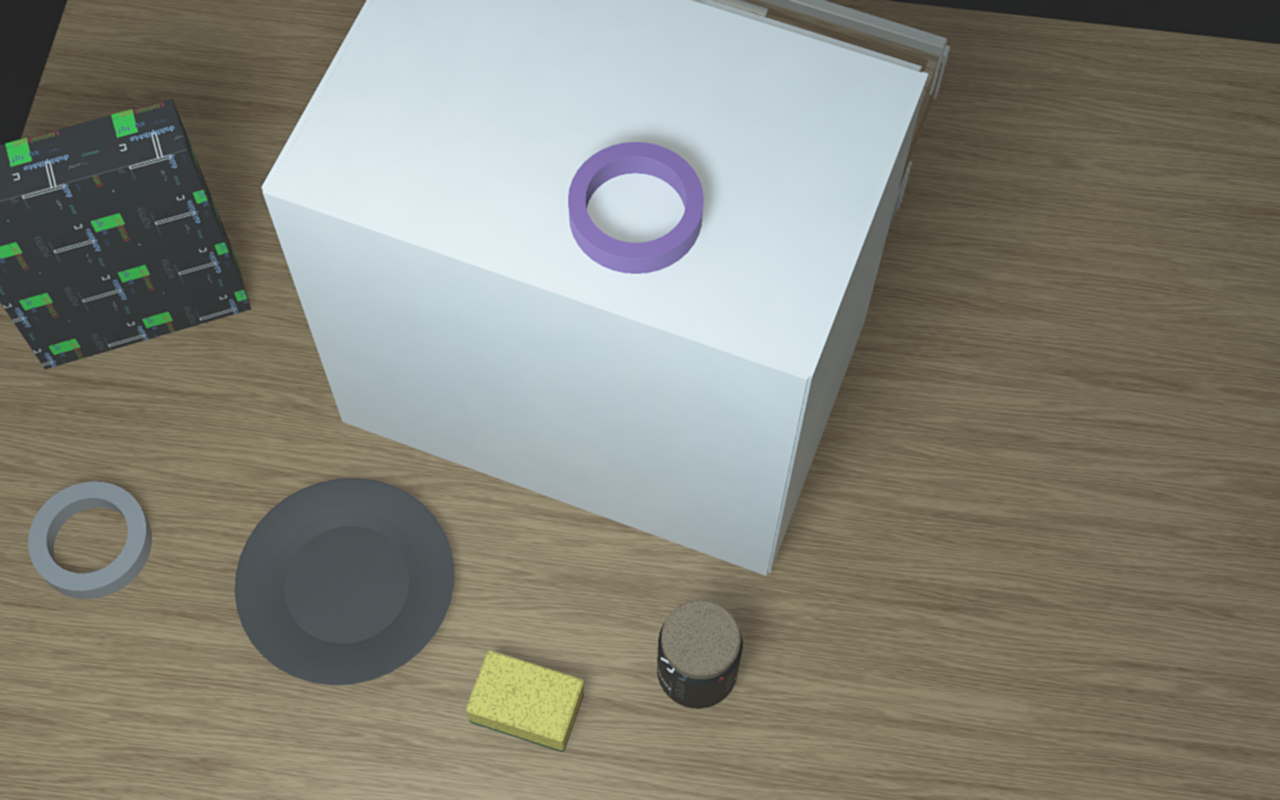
Let me check the distance from the jar located at <699, 654> to the box located at <111, 236>. Tell me briefly.
Approximately 2.1 feet.
Let me check the distance from the plate located at <344, 581> to pixel <830, 241>. Tell me briefly.
Approximately 2.0 feet.
Let me check the distance from pixel <190, 288> to pixel <373, 341>. Tell me briefly.
Approximately 0.9 feet.
Let me check the distance from pixel <707, 687> to pixel <435, 209>. Tell me briefly.
Approximately 1.6 feet.
Let me check the distance from pixel <246, 562> to pixel <797, 19>. Tell me briefly.
Approximately 2.4 feet.
Tell me: the plate located at <344, 581> or pixel <435, 209>, which is nearer the camera? Tell me briefly.
Pixel <435, 209>, it seems.
If I'm looking through this camera, how far away is the jar located at <699, 654>? Tell me briefly.
5.0 feet.
In this photo, does the box located at <111, 236> lie less than 4 feet from the point the shot was taken from?
No
